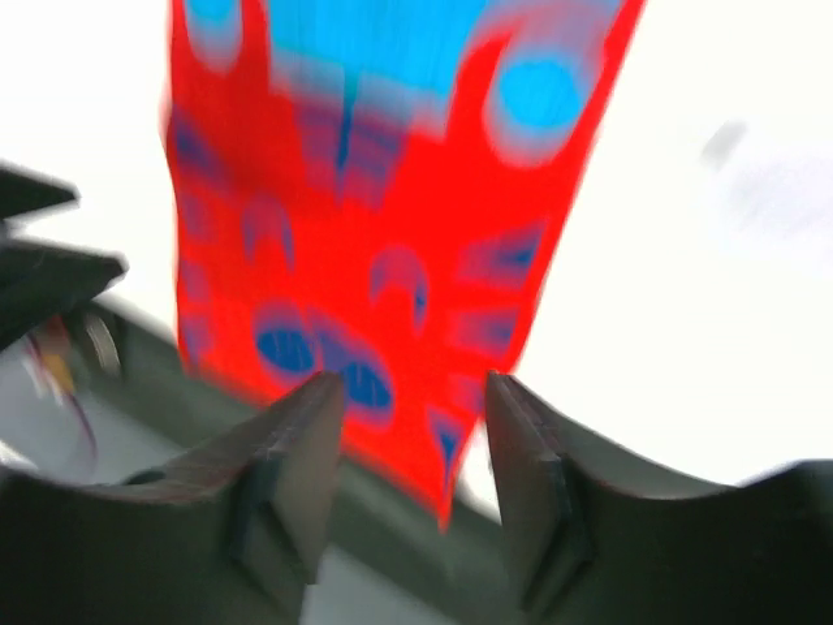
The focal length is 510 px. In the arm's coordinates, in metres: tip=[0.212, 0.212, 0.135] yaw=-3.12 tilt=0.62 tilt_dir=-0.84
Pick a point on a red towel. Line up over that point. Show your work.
Red towel: pixel (378, 159)
Where the gripper would land: (519, 250)
Error right in the image ≈ -0.081 m
Error up in the image ≈ 0.040 m
Image right, in the arm's axes = (cos(yaw), sin(yaw)) = (cos(-3.12), sin(-3.12)) = (-1.000, -0.022)
Image up, in the arm's axes = (-sin(yaw), cos(yaw)) = (0.022, -1.000)
Move = error right · image right + error up · image up = -0.081 · (-1.000, -0.022) + 0.040 · (0.022, -1.000) = (0.082, -0.038) m
Target = tip + move = (0.212, 0.212) + (0.082, -0.038) = (0.294, 0.174) m
Distance to move = √(0.082² + (-0.038)²) = 0.090 m
Lined up already (within 0.02 m)? 0.090 ≥ 0.02, so no
